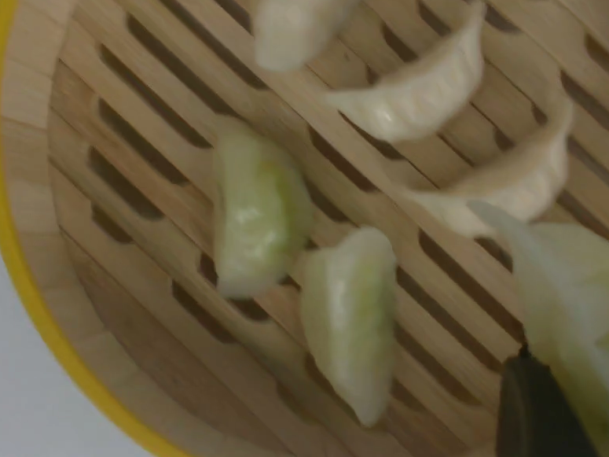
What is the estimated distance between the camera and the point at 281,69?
0.239m

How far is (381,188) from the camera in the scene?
239 mm

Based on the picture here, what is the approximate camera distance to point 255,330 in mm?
244

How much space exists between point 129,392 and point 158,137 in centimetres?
8.7

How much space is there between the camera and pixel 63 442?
28.1 cm

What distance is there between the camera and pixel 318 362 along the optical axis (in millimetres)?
229

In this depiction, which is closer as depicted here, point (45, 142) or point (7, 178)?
point (7, 178)

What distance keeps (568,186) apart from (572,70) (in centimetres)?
3.7

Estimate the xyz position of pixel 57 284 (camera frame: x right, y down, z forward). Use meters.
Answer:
(-0.078, 0.018, 0.229)

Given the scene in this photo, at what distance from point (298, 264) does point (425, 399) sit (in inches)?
2.43

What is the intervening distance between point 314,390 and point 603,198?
11.3 centimetres

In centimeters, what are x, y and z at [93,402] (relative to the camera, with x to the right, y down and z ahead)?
(-6.2, 5.1, 21.2)

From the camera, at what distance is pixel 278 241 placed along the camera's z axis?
0.757 ft

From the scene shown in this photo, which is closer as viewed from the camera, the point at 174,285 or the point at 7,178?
the point at 7,178

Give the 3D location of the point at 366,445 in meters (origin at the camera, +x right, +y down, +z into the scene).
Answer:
(0.021, 0.073, 0.237)

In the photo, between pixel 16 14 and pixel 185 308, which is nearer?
pixel 16 14

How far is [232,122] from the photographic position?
24.3cm

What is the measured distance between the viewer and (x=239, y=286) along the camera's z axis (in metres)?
0.240

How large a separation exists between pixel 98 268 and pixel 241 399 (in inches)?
2.61

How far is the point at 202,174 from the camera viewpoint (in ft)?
0.813

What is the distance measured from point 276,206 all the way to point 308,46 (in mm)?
54
